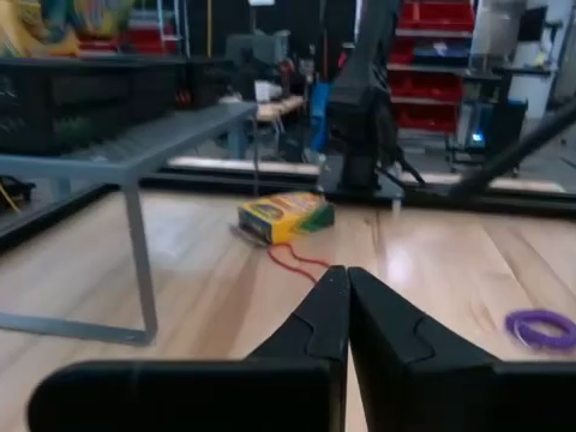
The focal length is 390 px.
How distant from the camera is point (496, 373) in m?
0.034

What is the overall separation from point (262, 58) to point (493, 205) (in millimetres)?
2027

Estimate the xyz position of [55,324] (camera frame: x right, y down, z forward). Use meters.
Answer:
(-0.180, 0.085, 0.311)

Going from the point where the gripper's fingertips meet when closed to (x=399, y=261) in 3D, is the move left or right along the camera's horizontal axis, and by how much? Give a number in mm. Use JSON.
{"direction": "right", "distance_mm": 102}

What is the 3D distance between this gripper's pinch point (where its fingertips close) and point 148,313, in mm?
216

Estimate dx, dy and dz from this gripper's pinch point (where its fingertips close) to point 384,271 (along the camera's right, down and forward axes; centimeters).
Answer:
(8.1, 3.7, 28.1)

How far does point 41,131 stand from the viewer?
24.0cm

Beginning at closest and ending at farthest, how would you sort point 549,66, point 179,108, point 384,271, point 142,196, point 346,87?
1. point 384,271
2. point 179,108
3. point 346,87
4. point 142,196
5. point 549,66

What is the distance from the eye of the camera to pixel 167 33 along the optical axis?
4.072m

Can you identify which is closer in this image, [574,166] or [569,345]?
[569,345]

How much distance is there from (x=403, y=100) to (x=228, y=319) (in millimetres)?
3745

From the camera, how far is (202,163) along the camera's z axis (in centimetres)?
67.1

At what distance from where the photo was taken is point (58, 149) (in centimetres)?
25.1

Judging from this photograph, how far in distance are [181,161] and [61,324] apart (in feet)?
1.346

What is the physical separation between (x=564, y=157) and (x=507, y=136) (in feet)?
2.828

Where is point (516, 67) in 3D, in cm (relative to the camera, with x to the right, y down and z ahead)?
(203.9, -132.2, 332.3)

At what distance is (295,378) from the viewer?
0.114ft

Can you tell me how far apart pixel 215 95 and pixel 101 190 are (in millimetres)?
225

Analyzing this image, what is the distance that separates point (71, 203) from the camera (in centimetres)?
51.3

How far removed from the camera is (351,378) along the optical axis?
26.0cm

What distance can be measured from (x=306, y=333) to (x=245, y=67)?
87.36 inches

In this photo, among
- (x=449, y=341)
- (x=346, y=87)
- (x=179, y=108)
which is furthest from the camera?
(x=346, y=87)

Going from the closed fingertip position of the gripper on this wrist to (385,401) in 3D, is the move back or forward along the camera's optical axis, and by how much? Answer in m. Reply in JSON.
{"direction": "back", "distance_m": 0.041}

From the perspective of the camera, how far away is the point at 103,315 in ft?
1.064

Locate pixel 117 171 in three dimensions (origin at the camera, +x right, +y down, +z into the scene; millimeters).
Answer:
(-102, -27, 240)

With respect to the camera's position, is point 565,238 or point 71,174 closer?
point 71,174

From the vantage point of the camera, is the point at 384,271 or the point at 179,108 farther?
the point at 179,108
